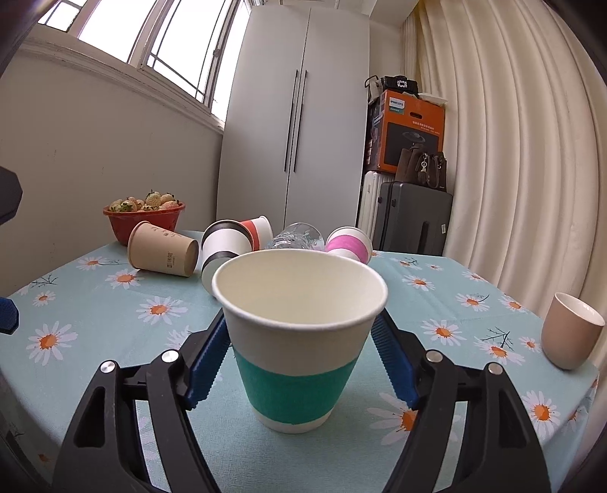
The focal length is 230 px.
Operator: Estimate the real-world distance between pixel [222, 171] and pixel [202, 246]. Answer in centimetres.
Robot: roughly 143.2 centimetres
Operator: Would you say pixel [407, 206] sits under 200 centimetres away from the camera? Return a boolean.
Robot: True
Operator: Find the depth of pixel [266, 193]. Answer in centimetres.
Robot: Depth: 157.3 centimetres.
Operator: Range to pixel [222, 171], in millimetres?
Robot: Looks like 1530 millimetres.
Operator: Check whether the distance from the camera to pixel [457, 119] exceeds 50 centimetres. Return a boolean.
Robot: True
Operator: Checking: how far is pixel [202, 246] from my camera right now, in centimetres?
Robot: About 28.5 centimetres from the camera.
